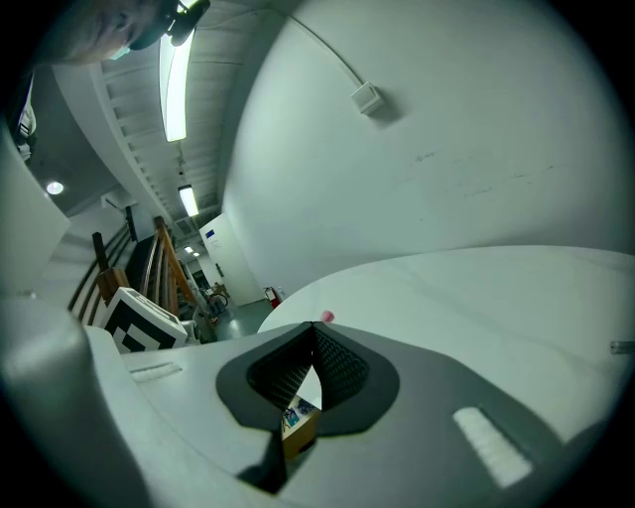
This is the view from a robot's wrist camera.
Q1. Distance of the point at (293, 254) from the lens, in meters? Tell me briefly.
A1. I'd estimate 1.23 m.

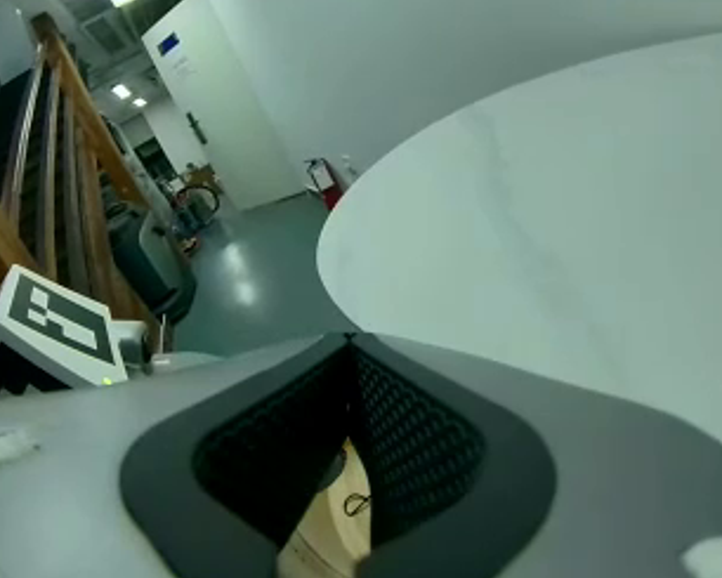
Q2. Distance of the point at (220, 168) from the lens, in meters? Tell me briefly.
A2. I'd estimate 3.15 m.

